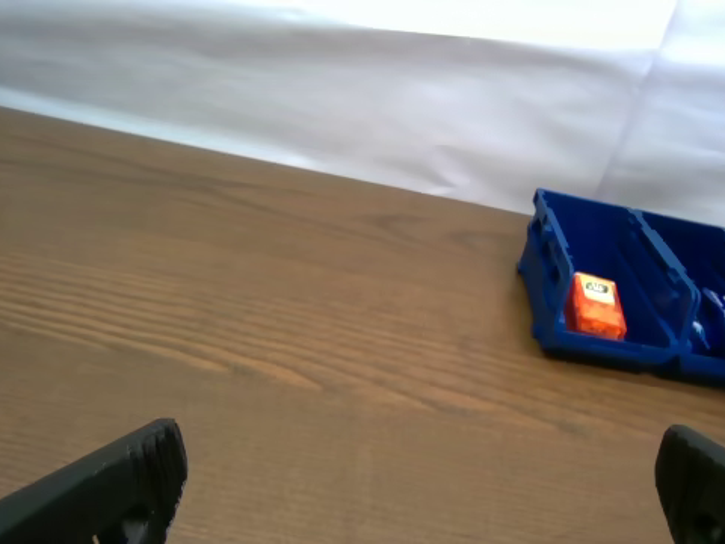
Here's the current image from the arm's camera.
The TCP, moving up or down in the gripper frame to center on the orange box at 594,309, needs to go 12.0 cm down.
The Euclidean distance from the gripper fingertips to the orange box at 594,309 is 31.7 cm.
